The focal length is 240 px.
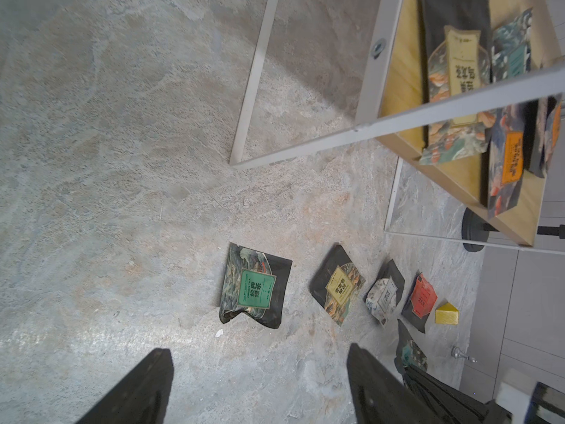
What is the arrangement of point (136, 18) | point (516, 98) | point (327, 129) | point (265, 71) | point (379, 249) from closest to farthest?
point (516, 98) < point (136, 18) < point (265, 71) < point (327, 129) < point (379, 249)

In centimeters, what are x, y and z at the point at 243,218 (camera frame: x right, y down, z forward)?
(-4.3, 0.7, 25.0)

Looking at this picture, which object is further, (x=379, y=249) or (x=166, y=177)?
(x=379, y=249)

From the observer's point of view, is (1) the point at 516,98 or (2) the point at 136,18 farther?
(2) the point at 136,18

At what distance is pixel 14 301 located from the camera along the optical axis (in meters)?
0.147

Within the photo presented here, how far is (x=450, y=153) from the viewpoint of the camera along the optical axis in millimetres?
148

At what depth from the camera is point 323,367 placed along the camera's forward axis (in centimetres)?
32.8

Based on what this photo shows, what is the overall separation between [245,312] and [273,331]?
5.6 cm

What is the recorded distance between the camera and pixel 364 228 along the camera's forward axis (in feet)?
1.199

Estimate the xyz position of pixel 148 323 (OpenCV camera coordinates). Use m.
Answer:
(-0.120, 0.094, 0.198)

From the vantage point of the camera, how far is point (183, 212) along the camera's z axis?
0.213m

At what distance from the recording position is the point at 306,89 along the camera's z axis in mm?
292

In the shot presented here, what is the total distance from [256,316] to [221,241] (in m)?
0.087

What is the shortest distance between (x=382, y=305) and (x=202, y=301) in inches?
11.50

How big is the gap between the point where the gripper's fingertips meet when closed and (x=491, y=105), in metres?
0.117

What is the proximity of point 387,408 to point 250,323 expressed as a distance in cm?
21.4

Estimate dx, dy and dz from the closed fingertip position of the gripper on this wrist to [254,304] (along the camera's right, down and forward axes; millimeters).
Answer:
(-23, 40, 159)

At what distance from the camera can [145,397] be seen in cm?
6.9

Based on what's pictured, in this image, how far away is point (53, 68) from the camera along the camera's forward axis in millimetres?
159

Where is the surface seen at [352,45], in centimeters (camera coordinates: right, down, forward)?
(9.0, -20.4, 33.1)

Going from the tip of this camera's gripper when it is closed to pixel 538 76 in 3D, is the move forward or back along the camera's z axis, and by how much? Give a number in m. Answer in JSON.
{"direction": "back", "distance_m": 0.018}

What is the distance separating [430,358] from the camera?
50.8 centimetres

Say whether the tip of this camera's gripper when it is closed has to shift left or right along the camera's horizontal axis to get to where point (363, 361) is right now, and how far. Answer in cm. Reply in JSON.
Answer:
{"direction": "right", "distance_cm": 3.6}

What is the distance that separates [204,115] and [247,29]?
3.83 inches

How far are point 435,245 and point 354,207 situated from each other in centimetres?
24.9

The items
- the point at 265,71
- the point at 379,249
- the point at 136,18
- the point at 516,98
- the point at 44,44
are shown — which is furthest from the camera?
the point at 379,249
